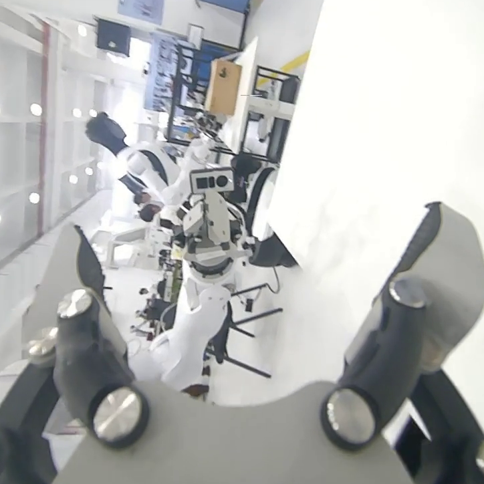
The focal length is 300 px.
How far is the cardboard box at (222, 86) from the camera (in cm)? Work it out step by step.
Real size ~ 32.1 cm
Edge pixels: (218, 113), (227, 61)
Size in pixels = sqrt((227 - 218)**2 + (113 - 61)**2) = 53 px
Depth = focal length * real size / size in pixels = 300 * 32.1 / 53 = 181.7 cm
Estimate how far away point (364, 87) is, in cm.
44.6
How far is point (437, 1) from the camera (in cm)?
32.2
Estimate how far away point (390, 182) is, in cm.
36.2
